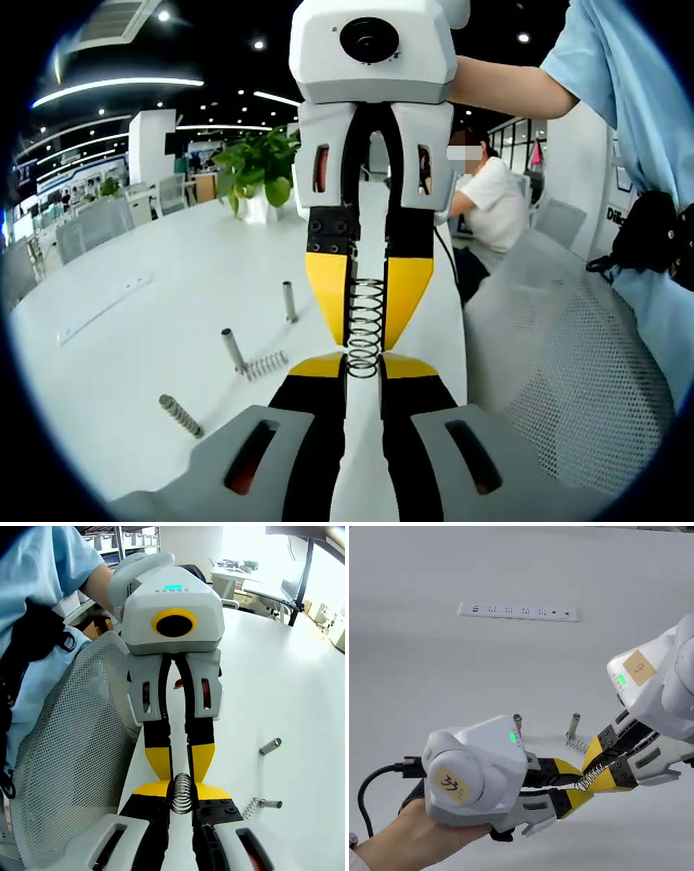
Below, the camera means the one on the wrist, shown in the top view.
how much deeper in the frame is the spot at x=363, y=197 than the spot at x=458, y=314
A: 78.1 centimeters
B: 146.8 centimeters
A
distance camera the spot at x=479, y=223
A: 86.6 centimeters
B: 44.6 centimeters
A
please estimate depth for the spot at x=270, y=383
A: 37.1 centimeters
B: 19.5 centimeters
B
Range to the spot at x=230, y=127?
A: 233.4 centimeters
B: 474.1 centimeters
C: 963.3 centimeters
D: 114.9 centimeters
B
